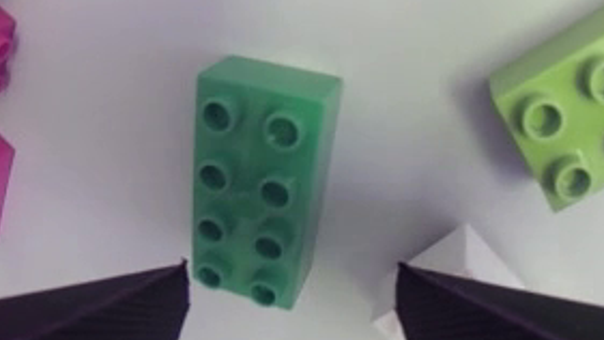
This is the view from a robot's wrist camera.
Question: Given point (544,317) and point (254,267), return the one farther from the camera.
Answer: Point (254,267)

Question: Tell me the distance between the camera and point (602,140). Answer in inches.
Answer: Approximately 3.5 inches

Question: What depth does the camera see point (478,261) at in inches?
Answer: Approximately 4.5 inches

